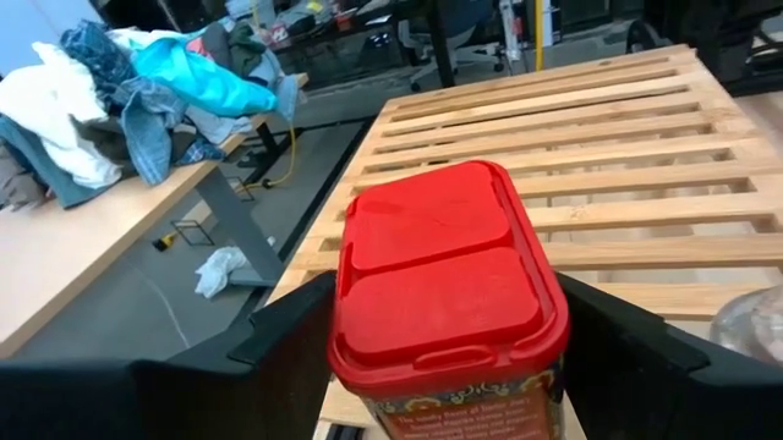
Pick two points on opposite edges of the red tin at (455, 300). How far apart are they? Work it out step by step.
True span ≈ 4.9 cm
Endpoints: (335, 300), (565, 300)
Apparent span = 565 - 335 = 230 px
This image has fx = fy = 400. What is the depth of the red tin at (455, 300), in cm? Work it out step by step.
Distance from the camera = focal length * true span / apparent span = 400 * 4.9 / 230 = 8.5 cm
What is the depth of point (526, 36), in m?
3.029
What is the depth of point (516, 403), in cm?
7.9
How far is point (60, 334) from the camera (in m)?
2.078
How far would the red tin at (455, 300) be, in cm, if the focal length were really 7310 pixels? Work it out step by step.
Distance from the camera = focal length * true span / apparent span = 7310 * 4.9 / 230 = 155.7 cm
